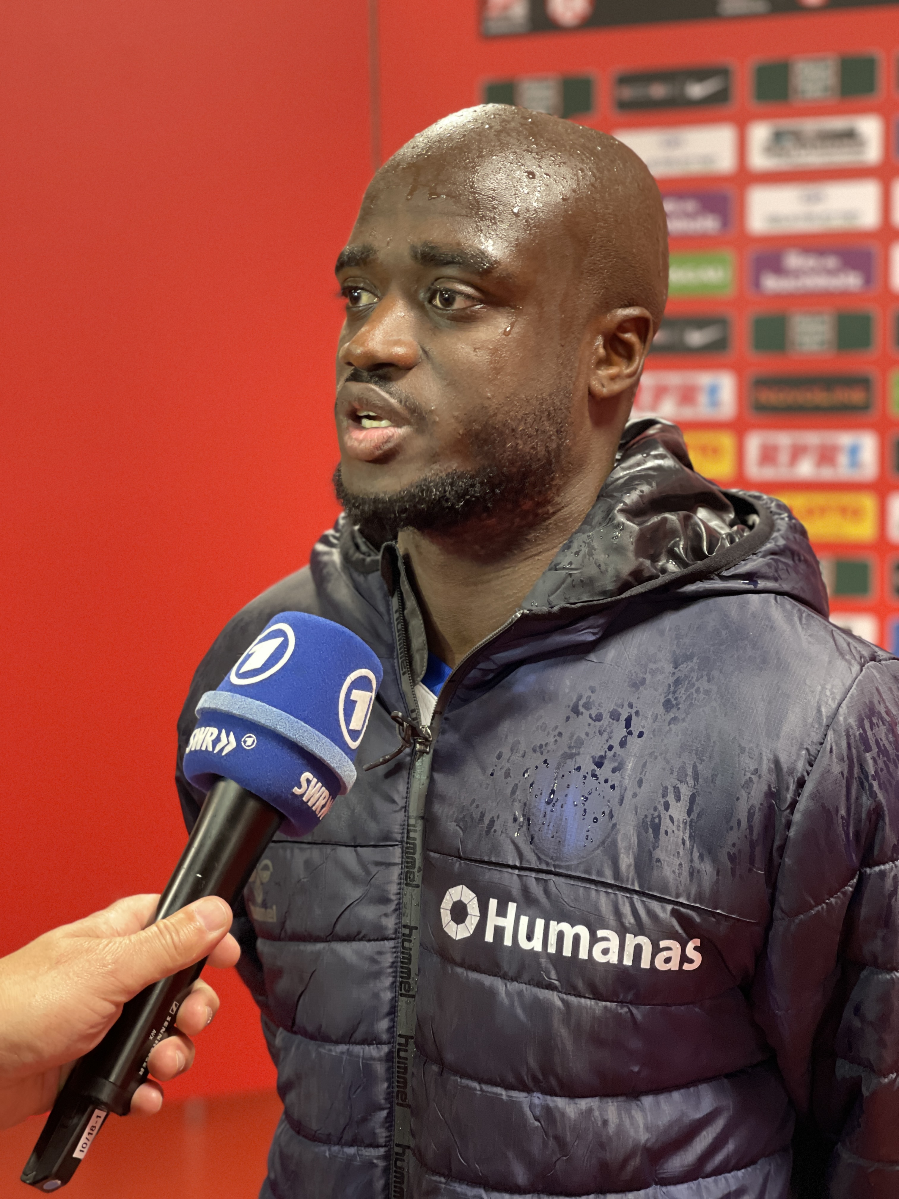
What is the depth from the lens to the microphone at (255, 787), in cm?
110.1
